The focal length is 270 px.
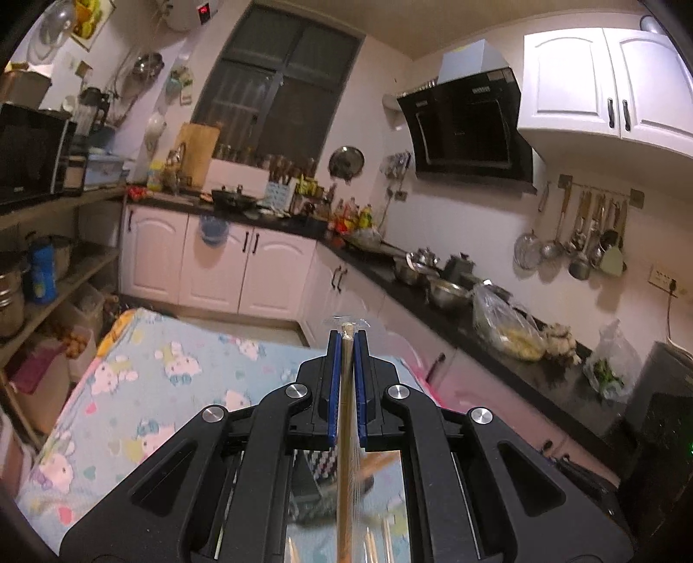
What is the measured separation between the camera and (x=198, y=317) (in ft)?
5.05

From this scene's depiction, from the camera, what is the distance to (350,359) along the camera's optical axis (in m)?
0.11

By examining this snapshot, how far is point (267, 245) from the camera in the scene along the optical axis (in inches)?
61.55

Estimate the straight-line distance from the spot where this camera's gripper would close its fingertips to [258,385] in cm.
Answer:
43.8

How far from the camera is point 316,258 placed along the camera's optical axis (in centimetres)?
166.9

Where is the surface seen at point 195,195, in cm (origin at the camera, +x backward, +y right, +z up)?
(-162.0, -107.0, 56.9)

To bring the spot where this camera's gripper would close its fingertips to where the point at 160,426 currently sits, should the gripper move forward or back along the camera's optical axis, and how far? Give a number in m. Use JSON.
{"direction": "forward", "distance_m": 0.161}

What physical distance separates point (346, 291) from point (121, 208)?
136.3 cm

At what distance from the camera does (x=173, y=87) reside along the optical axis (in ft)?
4.10

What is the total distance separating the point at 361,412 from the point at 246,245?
5.147ft

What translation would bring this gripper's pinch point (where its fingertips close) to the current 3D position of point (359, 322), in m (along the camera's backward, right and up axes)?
(-0.982, 0.058, -0.159)

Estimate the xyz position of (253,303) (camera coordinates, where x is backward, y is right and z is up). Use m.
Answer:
(-1.669, -0.603, -0.180)

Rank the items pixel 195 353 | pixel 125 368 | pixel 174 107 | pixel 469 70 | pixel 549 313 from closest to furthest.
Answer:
pixel 125 368 → pixel 195 353 → pixel 549 313 → pixel 469 70 → pixel 174 107

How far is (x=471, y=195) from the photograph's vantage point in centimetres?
131.6

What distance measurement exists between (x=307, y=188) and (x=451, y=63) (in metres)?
1.40

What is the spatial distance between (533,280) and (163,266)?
194.4cm

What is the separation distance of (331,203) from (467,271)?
1.30 m

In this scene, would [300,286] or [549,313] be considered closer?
[549,313]

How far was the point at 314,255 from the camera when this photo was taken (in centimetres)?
169.1

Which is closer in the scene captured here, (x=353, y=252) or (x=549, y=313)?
(x=549, y=313)

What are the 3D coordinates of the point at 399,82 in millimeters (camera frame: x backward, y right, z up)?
(-2008, 502, 1826)

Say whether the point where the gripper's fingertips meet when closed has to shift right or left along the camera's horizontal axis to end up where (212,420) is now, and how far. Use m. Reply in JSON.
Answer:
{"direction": "left", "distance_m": 0.038}

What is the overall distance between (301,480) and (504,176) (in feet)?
4.34

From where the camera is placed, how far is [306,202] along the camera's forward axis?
2.01m

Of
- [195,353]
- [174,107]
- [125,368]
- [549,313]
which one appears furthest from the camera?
[174,107]

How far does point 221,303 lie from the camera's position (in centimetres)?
157.7
